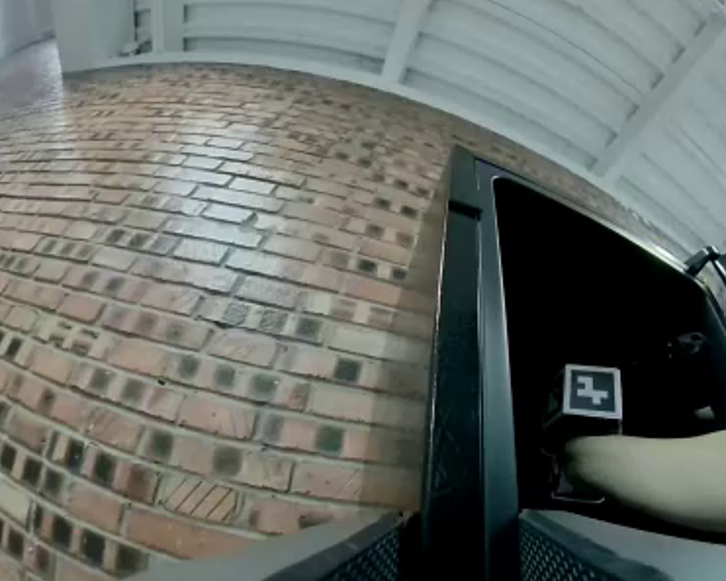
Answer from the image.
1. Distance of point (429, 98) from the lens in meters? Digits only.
1.472
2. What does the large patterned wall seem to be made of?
Bricks and mortar
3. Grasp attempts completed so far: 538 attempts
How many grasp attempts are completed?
538 attempts
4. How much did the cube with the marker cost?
I can't tell what the cube cost from a photo.
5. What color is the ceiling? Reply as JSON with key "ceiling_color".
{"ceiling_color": "white"}
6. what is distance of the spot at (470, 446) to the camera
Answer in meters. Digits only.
0.093
